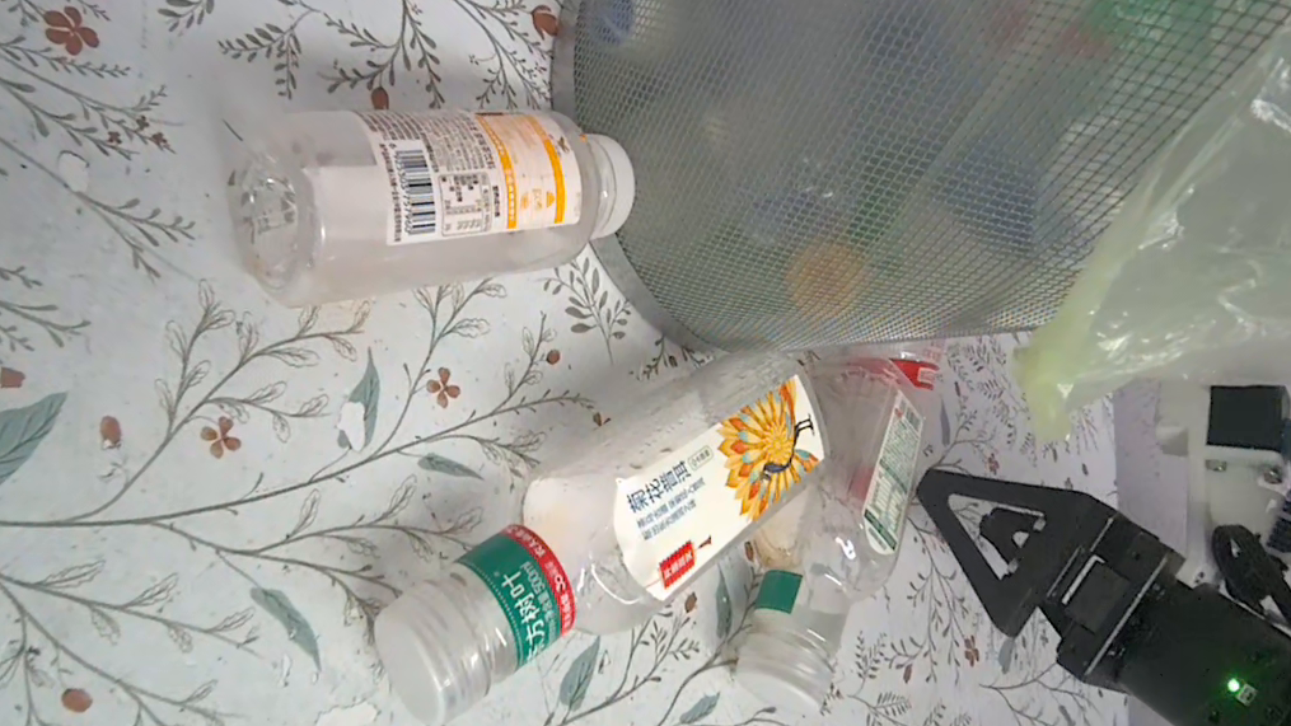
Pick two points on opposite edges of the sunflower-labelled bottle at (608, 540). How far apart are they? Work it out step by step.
Actual size ≈ 6.1 cm
Endpoints: (551, 468), (661, 608)
Apparent size = sqrt((661 - 551)^2 + (608 - 468)^2) = 178 px
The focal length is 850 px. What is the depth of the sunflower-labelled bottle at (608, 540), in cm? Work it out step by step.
Distance from the camera = focal length * actual size / apparent size = 850 * 6.1 / 178 = 29.1 cm
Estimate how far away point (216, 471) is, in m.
0.275
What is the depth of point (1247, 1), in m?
0.192
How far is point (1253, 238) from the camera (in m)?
0.213
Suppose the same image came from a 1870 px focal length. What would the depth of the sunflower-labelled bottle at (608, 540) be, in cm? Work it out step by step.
Distance from the camera = focal length * actual size / apparent size = 1870 * 6.1 / 178 = 64.1 cm
